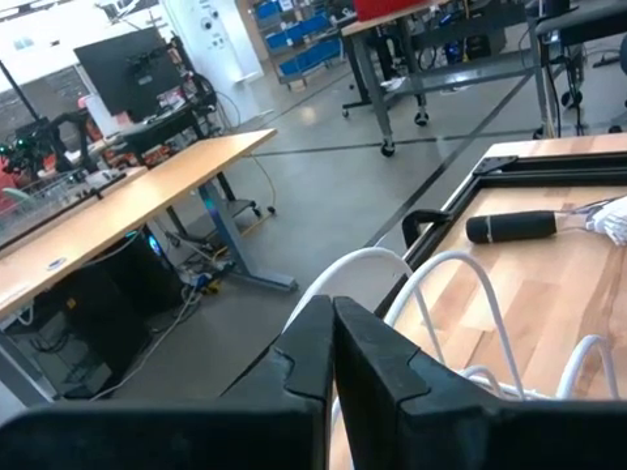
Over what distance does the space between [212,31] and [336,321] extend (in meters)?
5.963

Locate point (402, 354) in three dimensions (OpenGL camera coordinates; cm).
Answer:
(1.5, -2.0, -7.2)

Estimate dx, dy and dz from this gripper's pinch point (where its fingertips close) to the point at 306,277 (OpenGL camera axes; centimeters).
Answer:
(-4.7, -20.9, -217.5)

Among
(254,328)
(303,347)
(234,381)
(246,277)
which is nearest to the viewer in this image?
(303,347)

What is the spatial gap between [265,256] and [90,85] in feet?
4.875

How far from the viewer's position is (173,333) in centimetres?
228.8

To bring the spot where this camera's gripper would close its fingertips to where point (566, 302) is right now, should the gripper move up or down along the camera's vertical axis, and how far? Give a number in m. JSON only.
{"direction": "down", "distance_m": 0.055}

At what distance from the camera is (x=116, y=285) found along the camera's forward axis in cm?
232.5

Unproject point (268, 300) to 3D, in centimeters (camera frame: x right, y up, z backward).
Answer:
(-24.2, -35.0, -224.0)

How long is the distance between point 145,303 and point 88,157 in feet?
3.068

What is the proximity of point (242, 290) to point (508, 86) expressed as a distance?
285.1cm

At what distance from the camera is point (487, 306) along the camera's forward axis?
51.8 centimetres

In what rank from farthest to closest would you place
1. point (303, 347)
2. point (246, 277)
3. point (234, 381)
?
1. point (246, 277)
2. point (234, 381)
3. point (303, 347)

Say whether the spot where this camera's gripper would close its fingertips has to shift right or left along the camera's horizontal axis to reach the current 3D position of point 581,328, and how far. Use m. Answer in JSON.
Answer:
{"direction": "right", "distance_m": 0.271}

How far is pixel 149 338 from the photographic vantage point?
2.298 meters

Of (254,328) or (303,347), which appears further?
(254,328)

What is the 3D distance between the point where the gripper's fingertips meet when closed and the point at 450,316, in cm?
45.2

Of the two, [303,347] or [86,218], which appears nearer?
[303,347]

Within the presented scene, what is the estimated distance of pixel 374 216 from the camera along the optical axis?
2.604 meters

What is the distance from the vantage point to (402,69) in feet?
12.184

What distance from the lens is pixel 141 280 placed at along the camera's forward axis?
2393 mm

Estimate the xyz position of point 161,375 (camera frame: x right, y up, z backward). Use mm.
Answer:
(-741, -682, -2009)

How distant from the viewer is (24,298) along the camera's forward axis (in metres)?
1.365

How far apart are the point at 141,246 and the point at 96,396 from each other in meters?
0.817

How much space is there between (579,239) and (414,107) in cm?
372.3

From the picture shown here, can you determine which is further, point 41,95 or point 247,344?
point 41,95

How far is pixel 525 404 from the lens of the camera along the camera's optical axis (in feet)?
0.119
